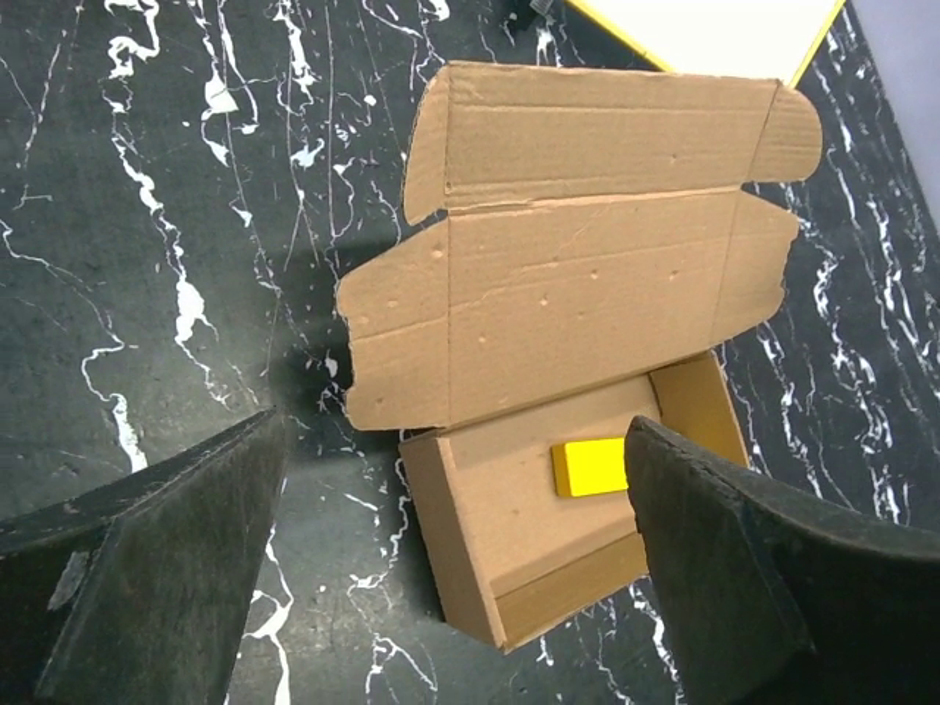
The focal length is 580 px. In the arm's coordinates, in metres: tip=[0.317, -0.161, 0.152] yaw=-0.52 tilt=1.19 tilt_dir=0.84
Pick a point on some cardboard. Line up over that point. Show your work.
Cardboard: pixel (602, 248)
Where the gripper would land: (316, 465)
Gap right in the image ≈ 0.096 m
Gap up in the image ≈ 0.091 m
Image right, in the arm's axes = (cos(yaw), sin(yaw)) = (cos(-0.52), sin(-0.52)) = (0.868, -0.497)
Image up, in the arm's axes = (-sin(yaw), cos(yaw)) = (0.497, 0.868)
Move = gap right × image right + gap up × image up = 0.096 × (0.868, -0.497) + 0.091 × (0.497, 0.868) = (0.129, 0.031) m
Target = tip + move = (0.317, -0.161) + (0.129, 0.031) = (0.446, -0.130) m
Distance to move = √(0.129² + 0.031²) = 0.133 m
Lined up before the move (within 0.02 m)? 0.133 ≥ 0.02, so no
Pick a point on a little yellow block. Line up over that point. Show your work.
Little yellow block: pixel (589, 466)
Where the gripper would land: (316, 465)
Gap right in the image ≈ 0.144 m
Gap up in the image ≈ 0.004 m
Image right, in the arm's axes = (cos(yaw), sin(yaw)) = (cos(-0.52), sin(-0.52)) = (0.868, -0.497)
Image up, in the arm's axes = (-sin(yaw), cos(yaw)) = (0.497, 0.868)
Move = gap right × image right + gap up × image up = 0.144 × (0.868, -0.497) + 0.004 × (0.497, 0.868) = (0.127, -0.068) m
Target = tip + move = (0.317, -0.161) + (0.127, -0.068) = (0.444, -0.229) m
Distance to move = √(0.127² + (-0.068)²) = 0.144 m
Lined up before the move (within 0.02 m)? 0.144 ≥ 0.02, so no
